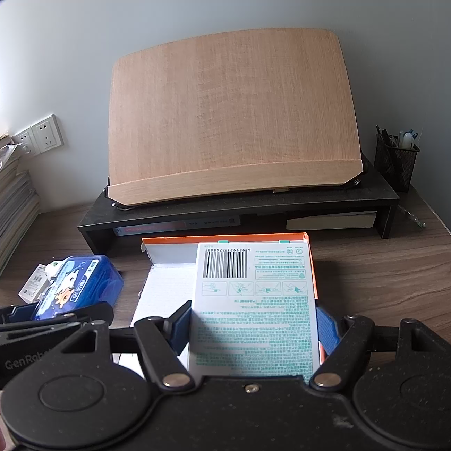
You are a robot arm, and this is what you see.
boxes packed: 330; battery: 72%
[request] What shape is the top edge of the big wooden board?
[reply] Gently curved, like an arch
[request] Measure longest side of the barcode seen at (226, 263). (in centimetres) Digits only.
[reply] 2.4
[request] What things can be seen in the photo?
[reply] Wooden board, black stand, pen holder, boxes, blue packet, stack of papers, wall socket, gripper, desk
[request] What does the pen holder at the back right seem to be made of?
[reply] It seems to be made of black metal mesh.
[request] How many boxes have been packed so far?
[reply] 330 boxes
